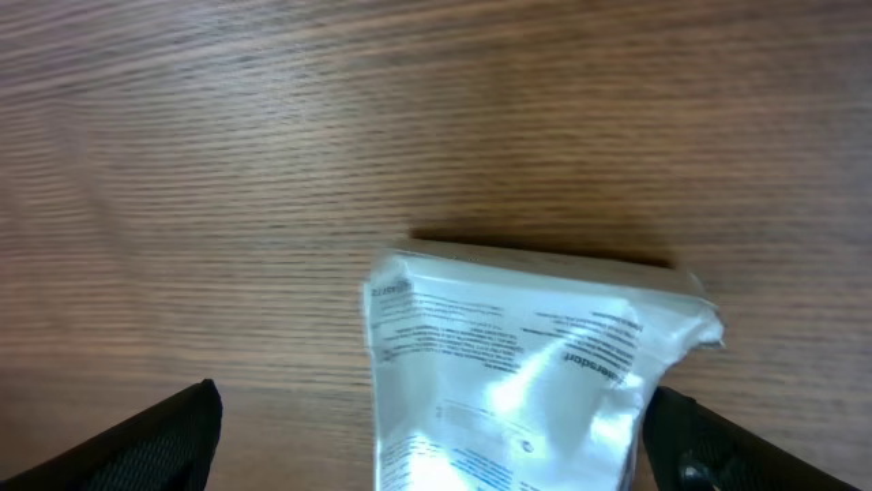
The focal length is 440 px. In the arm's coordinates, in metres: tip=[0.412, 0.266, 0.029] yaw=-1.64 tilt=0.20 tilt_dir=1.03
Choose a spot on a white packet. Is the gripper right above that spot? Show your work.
White packet: pixel (527, 341)
Where the gripper would land: (444, 358)
Offset right in the picture ~ 0.019 m
Offset up in the picture ~ 0.009 m
Picture right, in the arm's axes = (cos(yaw), sin(yaw)) = (cos(-1.64), sin(-1.64)) = (-0.069, -0.998)
Picture up, in the arm's axes = (-sin(yaw), cos(yaw)) = (0.998, -0.069)
Move = offset right * picture right + offset up * picture up = 0.019 * (-0.069, -0.998) + 0.009 * (0.998, -0.069) = (0.008, -0.020) m
Target = tip + move = (0.412, 0.266) + (0.008, -0.020) = (0.420, 0.246) m
Distance to move = sqrt(0.008**2 + (-0.020)**2) = 0.022 m
Lined up (within 0.02 m)? 0.022 >= 0.02, so no
